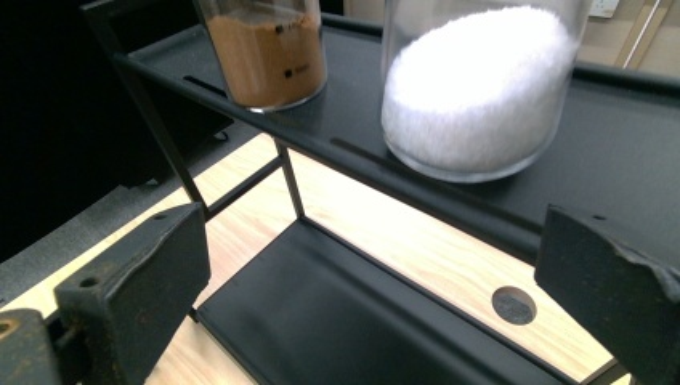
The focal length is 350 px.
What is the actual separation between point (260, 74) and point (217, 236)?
1.290 ft

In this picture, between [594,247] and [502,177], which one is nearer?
[594,247]

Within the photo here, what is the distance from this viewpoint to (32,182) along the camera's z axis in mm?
1113

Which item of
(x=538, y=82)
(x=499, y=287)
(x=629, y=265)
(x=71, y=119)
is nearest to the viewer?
(x=629, y=265)

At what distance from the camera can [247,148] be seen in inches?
26.32

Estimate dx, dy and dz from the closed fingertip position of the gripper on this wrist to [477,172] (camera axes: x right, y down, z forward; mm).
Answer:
(44, -16, 21)

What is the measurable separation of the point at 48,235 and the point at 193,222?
1.663 meters

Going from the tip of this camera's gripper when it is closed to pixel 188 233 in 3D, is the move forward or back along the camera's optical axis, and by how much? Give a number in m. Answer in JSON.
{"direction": "back", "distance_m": 0.028}

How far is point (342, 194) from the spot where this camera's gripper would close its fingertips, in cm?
43.9

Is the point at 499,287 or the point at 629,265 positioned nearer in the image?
the point at 629,265

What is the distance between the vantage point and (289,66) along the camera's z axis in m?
0.175

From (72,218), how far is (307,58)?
161.0cm

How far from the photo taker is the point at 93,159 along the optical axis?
1.228 meters

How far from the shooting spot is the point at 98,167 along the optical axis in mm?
1253

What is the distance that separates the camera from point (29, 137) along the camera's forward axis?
3.463 ft

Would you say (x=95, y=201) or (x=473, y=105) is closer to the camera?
(x=473, y=105)

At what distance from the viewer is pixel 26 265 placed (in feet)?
4.079

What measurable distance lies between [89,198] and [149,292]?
1.505 metres

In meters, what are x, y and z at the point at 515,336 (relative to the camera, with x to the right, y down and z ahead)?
(0.191, 0.154, 0.374)

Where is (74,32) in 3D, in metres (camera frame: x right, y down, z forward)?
(-0.765, -0.466, 1.001)

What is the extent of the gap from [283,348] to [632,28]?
1449 mm

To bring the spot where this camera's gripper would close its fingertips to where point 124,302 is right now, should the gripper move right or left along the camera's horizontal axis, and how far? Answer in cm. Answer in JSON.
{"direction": "left", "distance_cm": 4.7}

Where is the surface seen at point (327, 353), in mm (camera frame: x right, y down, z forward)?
(-11, 172, 372)

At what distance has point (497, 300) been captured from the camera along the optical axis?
0.406m

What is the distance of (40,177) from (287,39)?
1.344 m

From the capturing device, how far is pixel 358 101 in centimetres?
18.3

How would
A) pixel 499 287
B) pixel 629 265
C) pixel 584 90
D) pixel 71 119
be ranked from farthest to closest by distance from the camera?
1. pixel 71 119
2. pixel 499 287
3. pixel 584 90
4. pixel 629 265
